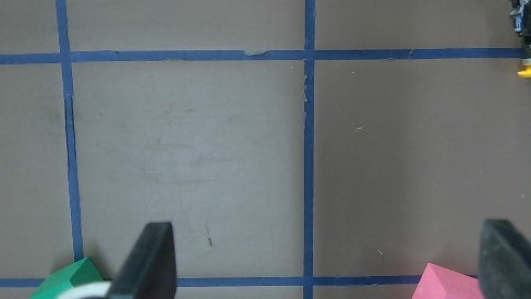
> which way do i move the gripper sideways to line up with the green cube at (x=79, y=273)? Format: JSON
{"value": "left"}
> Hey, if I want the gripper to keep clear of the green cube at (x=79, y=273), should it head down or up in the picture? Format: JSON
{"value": "up"}
